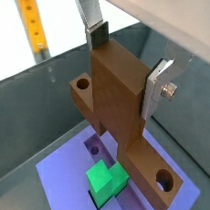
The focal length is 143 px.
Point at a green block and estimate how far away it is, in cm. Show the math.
Position in the image: (103, 178)
Opposite edges: (92, 167), (108, 198)
Size in pixels = √((108 - 92)² + (198 - 167)²) = 35 px
Actual size ≈ 5.7 cm
Distance from the camera = focal length · actual size / size in pixels = 143 · 5.7 / 35 = 23.3 cm
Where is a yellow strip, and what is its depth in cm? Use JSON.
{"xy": [33, 25], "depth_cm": 30.4}
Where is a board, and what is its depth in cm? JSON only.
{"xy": [64, 186], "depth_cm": 26.3}
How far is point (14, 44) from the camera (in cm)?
31.7
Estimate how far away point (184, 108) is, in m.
0.375
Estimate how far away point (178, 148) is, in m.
0.377
